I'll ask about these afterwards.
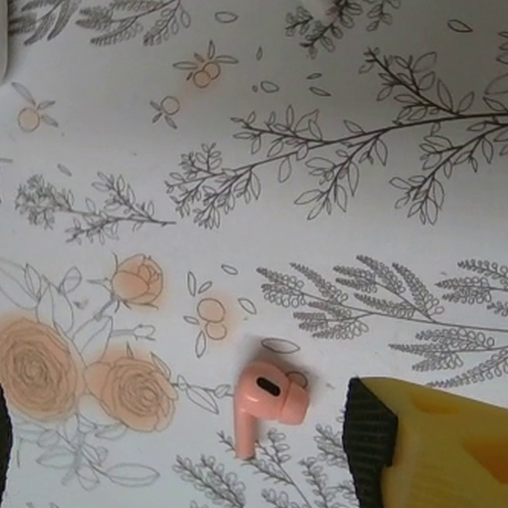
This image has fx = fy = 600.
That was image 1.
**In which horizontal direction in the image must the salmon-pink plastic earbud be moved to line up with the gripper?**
left

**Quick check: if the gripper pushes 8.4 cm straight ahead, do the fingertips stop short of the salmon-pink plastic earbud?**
Nope

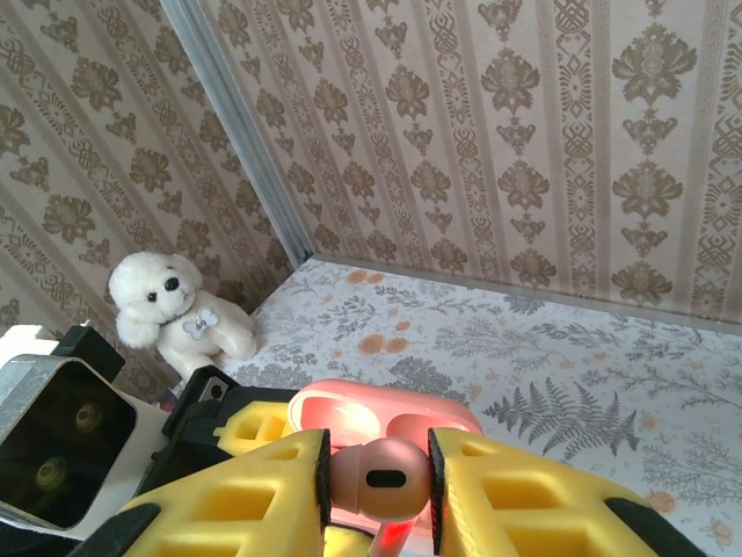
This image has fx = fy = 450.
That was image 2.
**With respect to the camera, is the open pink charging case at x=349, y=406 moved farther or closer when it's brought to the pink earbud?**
closer

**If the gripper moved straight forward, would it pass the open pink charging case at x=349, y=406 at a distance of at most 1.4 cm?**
Nope

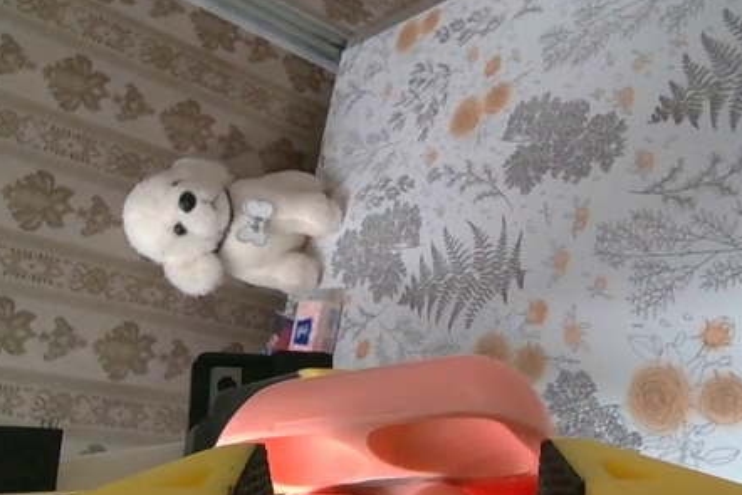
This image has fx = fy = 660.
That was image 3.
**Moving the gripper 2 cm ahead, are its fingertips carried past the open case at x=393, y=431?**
Yep

